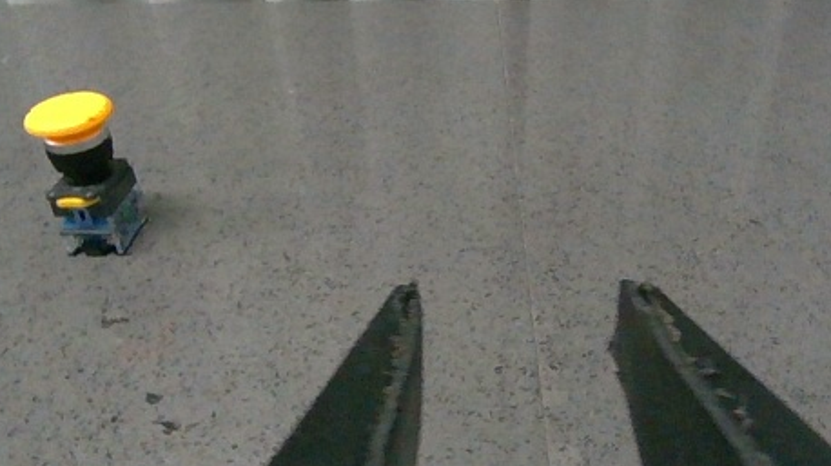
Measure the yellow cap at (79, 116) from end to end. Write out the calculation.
Real size ≈ 3.7 cm
Edges: (26, 116), (109, 116)
Size in the image = 109 - 26 = 83 px
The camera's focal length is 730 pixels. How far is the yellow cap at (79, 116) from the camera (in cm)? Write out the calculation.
Depth = focal length * real size / size in the image = 730 * 3.7 / 83 = 32.5 cm
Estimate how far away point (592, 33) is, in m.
0.62
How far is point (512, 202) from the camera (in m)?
0.40
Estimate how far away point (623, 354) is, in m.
0.10
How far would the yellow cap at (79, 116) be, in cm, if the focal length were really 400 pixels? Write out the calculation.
Depth = focal length * real size / size in the image = 400 * 3.7 / 83 = 17.8 cm
